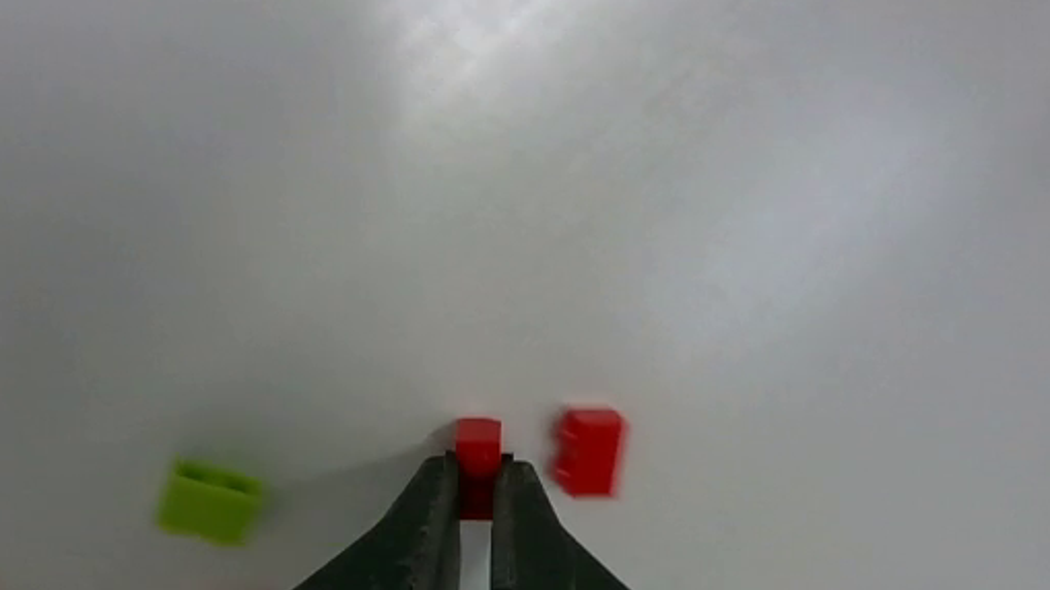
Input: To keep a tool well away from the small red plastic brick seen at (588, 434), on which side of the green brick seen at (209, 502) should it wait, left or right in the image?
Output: left
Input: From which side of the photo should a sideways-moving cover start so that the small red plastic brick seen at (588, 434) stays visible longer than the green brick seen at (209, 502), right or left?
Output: left
